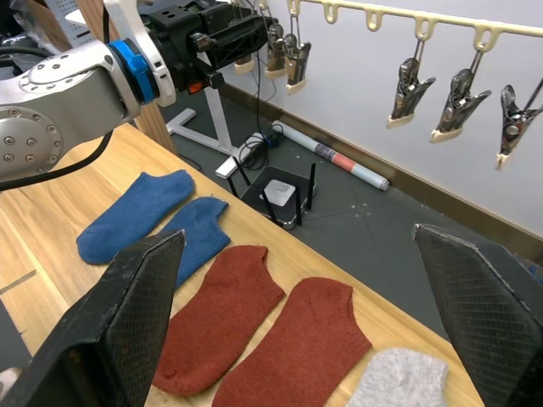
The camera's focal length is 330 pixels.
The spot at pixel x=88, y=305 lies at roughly 6.3 cm from the camera.
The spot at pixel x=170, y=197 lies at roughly 47.6 cm from the camera.
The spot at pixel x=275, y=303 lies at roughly 36.5 cm from the camera.
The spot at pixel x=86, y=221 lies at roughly 47.6 cm from the camera.
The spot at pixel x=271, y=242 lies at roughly 42.0 cm from the camera.
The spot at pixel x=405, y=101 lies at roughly 23.8 cm from the camera.
